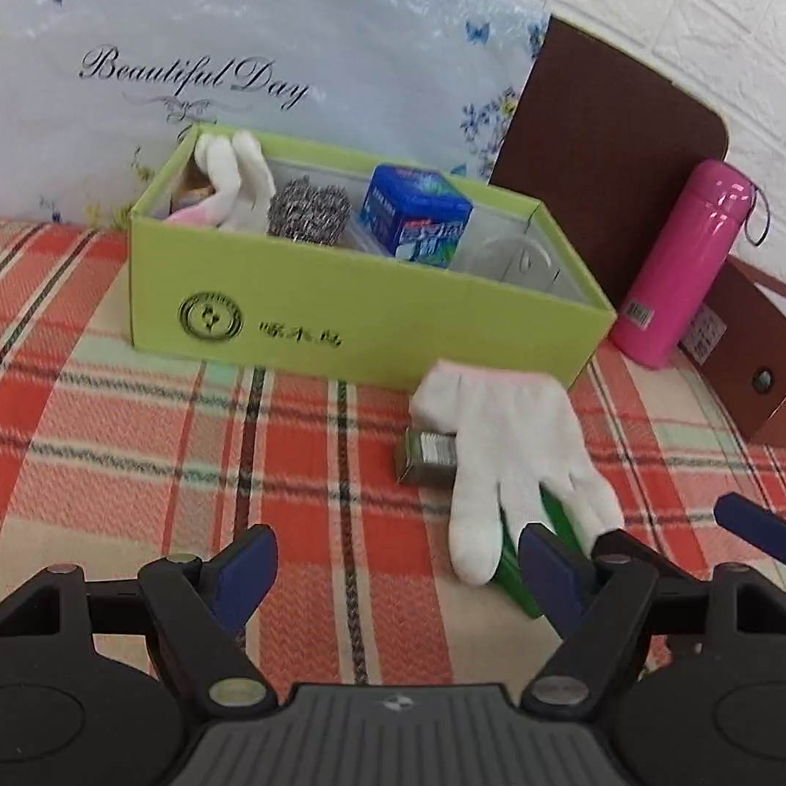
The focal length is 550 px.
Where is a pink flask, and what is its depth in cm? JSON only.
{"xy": [717, 199], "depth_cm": 38.1}
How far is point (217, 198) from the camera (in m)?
0.294
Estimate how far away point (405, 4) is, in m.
0.306
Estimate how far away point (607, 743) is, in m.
0.050
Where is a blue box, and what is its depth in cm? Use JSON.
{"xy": [414, 213], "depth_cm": 32.6}
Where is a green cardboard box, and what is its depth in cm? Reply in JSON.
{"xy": [211, 295], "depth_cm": 27.1}
